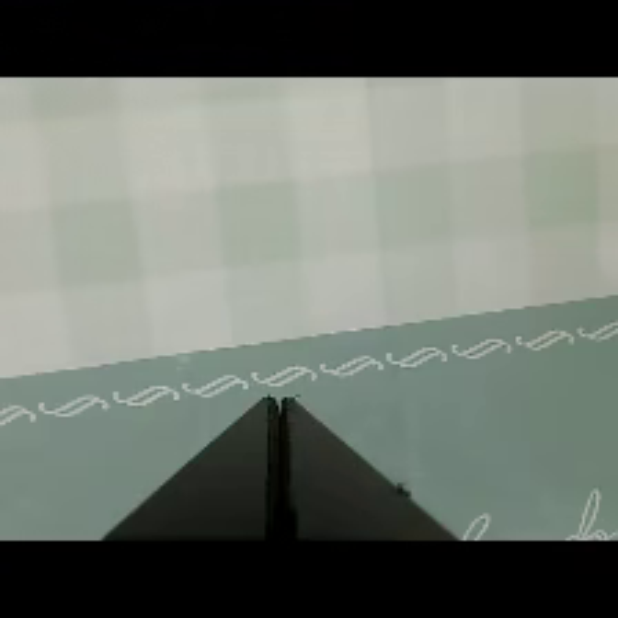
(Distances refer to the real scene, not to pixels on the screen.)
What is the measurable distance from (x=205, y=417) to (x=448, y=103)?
0.655ft

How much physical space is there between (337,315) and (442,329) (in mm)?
57

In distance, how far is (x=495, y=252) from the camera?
346mm

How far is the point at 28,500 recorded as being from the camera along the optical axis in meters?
0.331

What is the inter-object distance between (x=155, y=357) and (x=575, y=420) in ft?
0.750

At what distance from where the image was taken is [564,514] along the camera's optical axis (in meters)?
0.369

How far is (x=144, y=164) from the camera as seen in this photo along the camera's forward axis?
317mm

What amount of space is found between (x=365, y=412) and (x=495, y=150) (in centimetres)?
15.0

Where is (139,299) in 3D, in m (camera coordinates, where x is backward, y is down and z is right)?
(-0.326, -0.010, -0.073)

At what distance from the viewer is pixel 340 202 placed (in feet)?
1.088

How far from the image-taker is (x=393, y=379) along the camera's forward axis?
34.7 centimetres

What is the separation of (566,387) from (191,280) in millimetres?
210

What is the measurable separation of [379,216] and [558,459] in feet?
0.551

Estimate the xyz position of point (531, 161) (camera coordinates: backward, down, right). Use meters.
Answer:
(-0.340, -0.082, 0.125)

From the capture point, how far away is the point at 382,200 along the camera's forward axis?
1.095 feet

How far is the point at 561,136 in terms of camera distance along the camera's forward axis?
34.0 centimetres

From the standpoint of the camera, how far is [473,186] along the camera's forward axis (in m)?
0.339

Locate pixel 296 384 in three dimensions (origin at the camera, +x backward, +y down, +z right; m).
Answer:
(-0.341, 0.033, 0.005)
